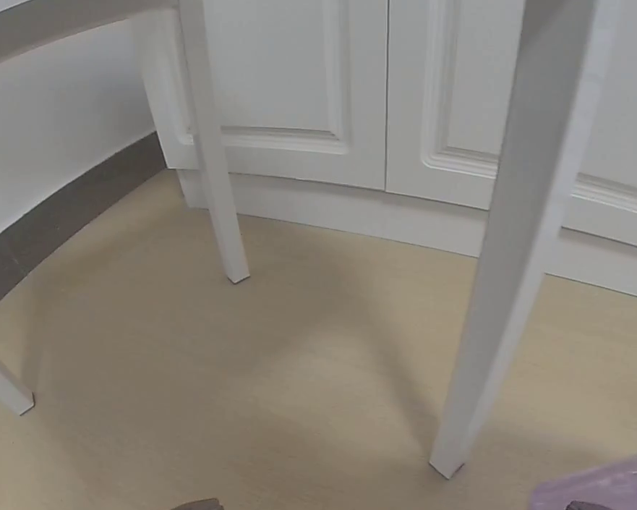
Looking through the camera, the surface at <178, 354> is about 0.43 metres away.
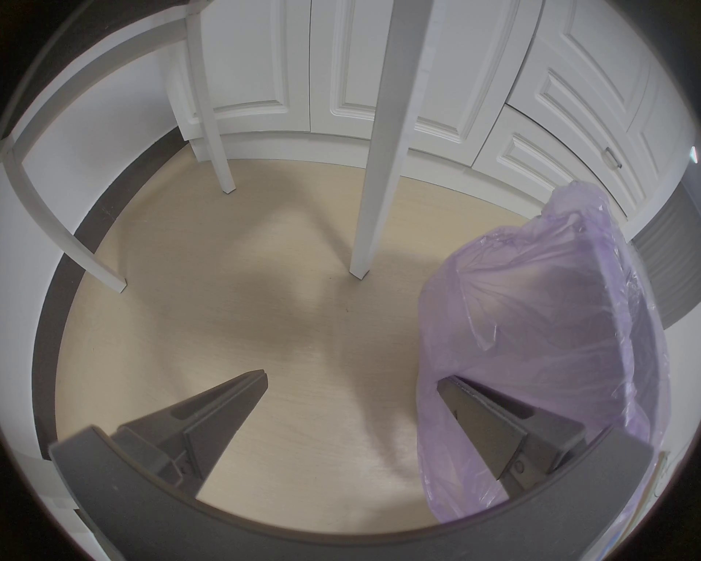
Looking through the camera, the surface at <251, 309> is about 0.26 metres away.
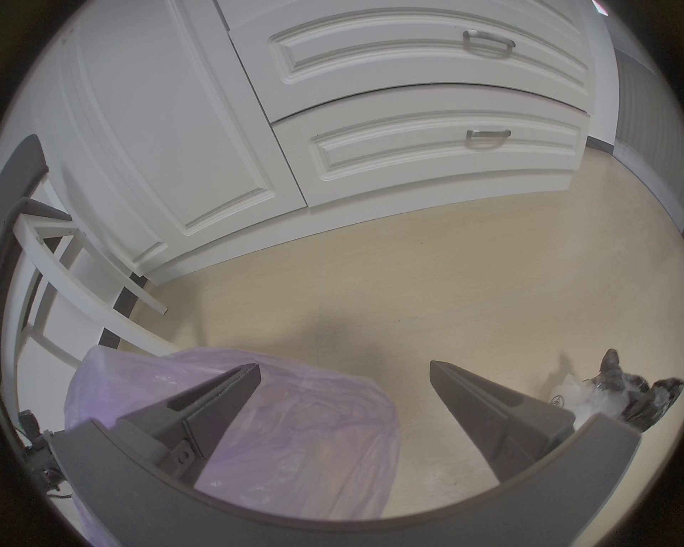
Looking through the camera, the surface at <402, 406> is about 0.19 metres away.
